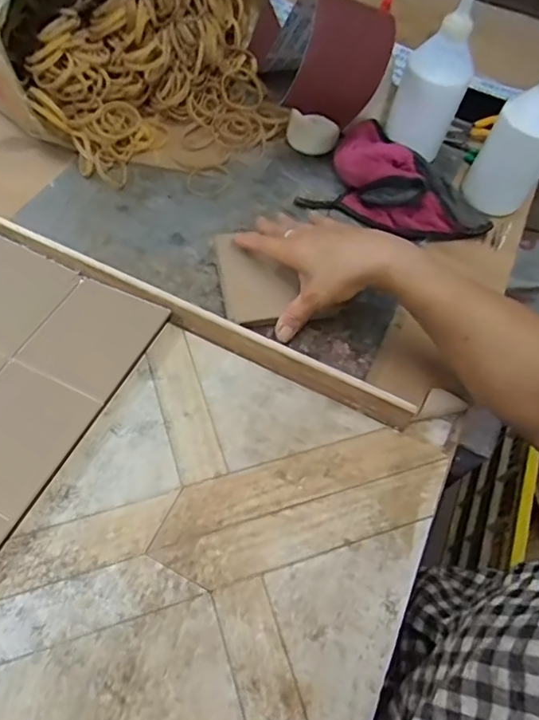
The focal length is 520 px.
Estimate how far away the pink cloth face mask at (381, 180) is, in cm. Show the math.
Opposite edges: (347, 131), (484, 236)
Physical size ≈ 18.9 cm
Apparent size = √((484 - 347)² + (236 - 131)²) = 173 px
Depth = focal length · physical size / apparent size = 520 · 18.9 / 173 = 56.8 cm
